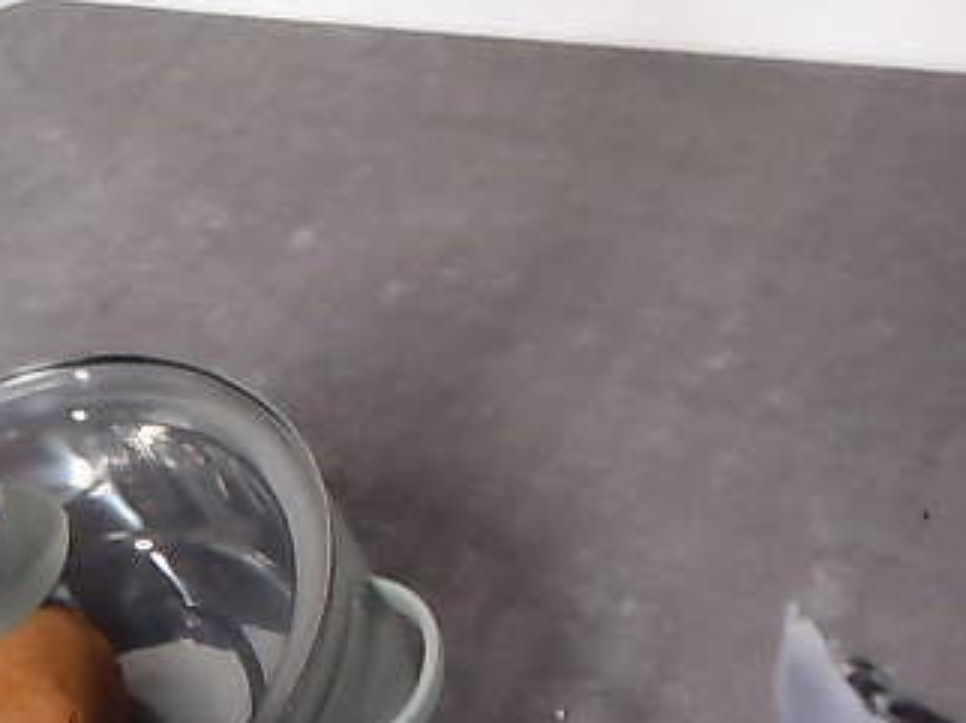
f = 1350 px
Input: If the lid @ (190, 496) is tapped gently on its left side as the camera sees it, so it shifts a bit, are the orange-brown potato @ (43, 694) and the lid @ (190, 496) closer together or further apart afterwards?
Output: Further apart.
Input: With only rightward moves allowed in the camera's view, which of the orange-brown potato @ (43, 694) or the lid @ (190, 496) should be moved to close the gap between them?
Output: The orange-brown potato.
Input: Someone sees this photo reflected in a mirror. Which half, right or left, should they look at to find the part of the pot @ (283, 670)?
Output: Right.
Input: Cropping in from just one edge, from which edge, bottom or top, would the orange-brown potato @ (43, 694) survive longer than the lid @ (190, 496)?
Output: Top.
